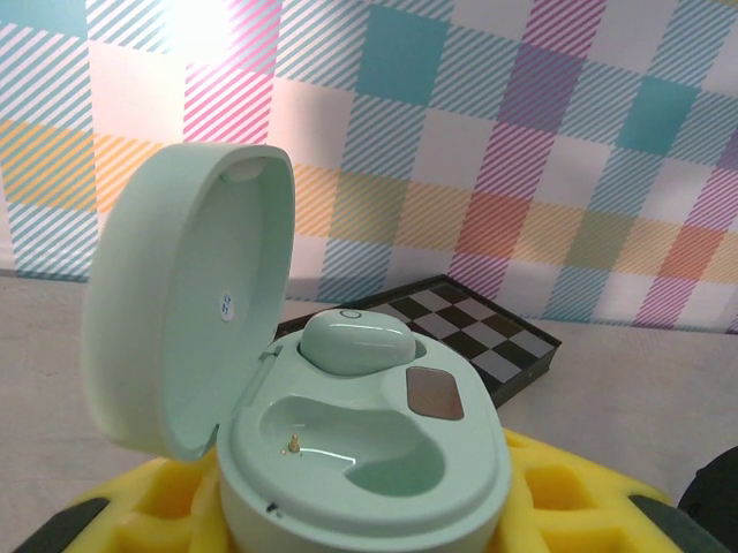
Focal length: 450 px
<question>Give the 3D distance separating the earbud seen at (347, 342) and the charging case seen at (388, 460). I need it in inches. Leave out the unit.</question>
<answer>0.8</answer>
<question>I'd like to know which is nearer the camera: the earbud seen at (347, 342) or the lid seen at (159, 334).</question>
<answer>lid</answer>
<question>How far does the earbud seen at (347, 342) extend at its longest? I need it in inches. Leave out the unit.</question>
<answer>0.8</answer>
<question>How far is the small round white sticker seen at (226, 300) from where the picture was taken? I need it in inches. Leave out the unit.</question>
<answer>3.2</answer>
